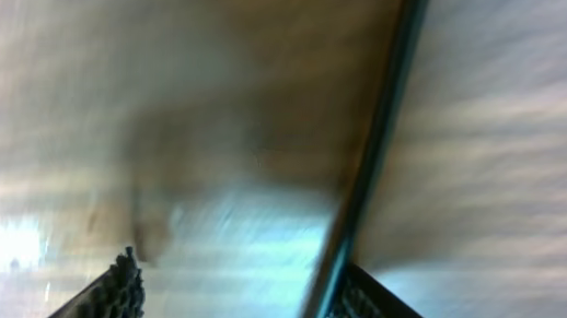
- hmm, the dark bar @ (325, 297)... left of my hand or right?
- Right.
